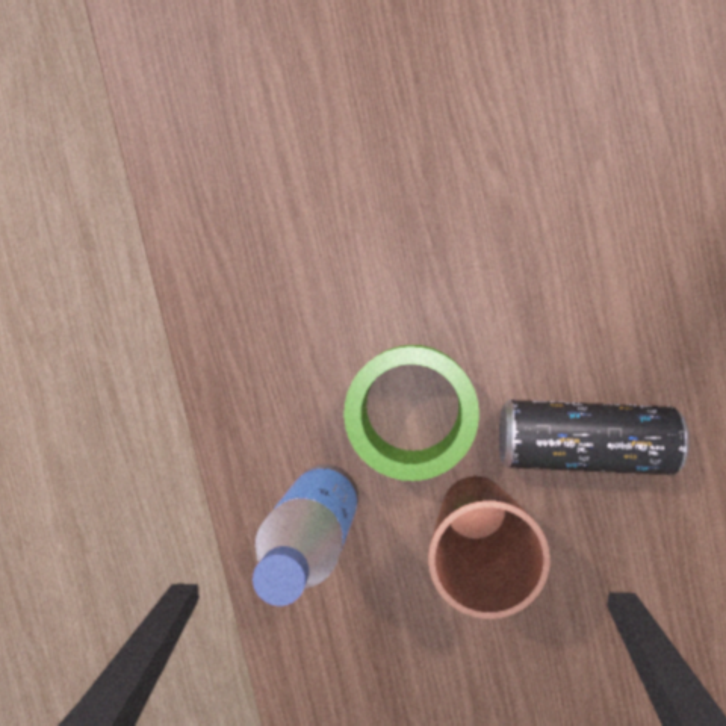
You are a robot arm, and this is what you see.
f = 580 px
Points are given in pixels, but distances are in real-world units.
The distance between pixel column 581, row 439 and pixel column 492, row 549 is 116 mm.
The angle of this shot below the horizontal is 83 deg.
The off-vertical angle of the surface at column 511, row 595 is 5 deg.
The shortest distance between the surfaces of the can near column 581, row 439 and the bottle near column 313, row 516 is 120 mm.
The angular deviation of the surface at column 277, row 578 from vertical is 90 deg.
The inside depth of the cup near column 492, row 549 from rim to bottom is 103 mm.
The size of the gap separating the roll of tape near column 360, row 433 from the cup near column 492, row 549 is 17 mm.
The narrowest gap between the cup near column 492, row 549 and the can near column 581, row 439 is 16 mm.
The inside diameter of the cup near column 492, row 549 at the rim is 71 mm.
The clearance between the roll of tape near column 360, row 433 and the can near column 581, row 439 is 21 mm.
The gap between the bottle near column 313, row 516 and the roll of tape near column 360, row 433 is 29 mm.
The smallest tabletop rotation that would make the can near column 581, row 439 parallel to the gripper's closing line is 1 deg.
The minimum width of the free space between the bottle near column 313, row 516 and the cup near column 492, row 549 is 58 mm.
